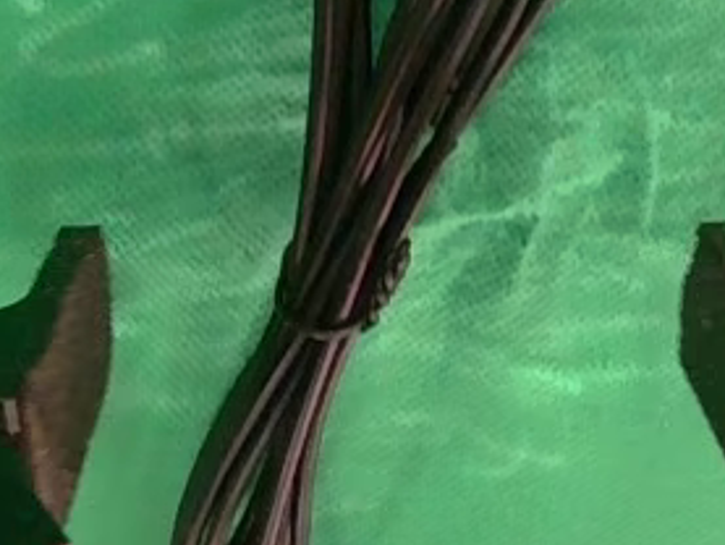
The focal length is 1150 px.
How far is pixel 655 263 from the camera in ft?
0.572

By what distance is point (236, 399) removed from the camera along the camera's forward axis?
171mm

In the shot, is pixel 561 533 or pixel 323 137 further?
pixel 561 533

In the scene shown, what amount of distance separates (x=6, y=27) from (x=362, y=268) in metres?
0.059

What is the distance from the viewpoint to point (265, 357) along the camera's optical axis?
16.8cm

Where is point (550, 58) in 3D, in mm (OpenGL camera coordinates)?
(27, 31, -163)

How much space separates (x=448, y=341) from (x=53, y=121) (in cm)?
6.7

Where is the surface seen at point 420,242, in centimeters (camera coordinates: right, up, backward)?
(0.8, 0.5, -17.0)

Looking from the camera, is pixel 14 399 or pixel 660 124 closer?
pixel 14 399

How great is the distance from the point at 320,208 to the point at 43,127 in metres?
0.041

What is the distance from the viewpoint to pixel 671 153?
16.9cm

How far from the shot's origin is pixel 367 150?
156 mm

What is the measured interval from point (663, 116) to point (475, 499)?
0.067 metres

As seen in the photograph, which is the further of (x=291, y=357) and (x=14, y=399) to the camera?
(x=291, y=357)

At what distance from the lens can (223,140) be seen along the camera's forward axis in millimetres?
162

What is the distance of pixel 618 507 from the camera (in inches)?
7.38

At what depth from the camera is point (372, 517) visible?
18.4 cm

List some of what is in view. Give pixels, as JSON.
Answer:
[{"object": "thin black bundled wire", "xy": [383, 192]}]
